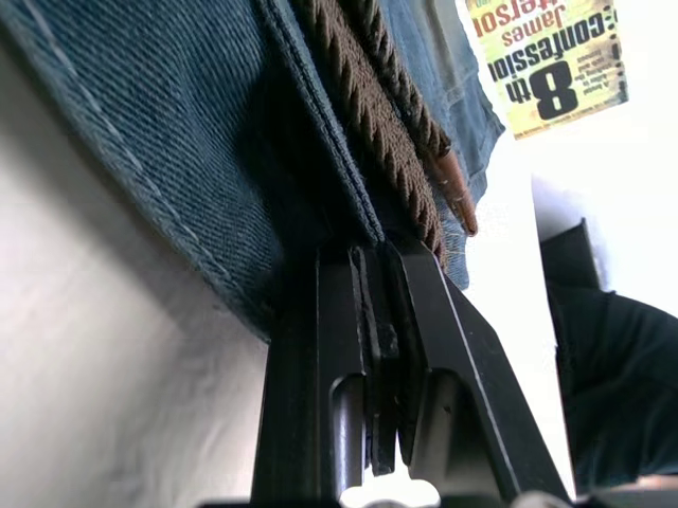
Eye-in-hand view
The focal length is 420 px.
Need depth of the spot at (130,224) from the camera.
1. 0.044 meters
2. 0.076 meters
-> 2
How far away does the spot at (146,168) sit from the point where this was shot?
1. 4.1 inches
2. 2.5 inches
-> 2
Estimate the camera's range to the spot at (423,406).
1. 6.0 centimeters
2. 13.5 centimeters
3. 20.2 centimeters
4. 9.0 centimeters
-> 1
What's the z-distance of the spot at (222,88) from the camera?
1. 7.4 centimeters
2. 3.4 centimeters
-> 1
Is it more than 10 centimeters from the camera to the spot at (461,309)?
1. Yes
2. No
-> 2
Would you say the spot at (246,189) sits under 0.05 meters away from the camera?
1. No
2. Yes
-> 1
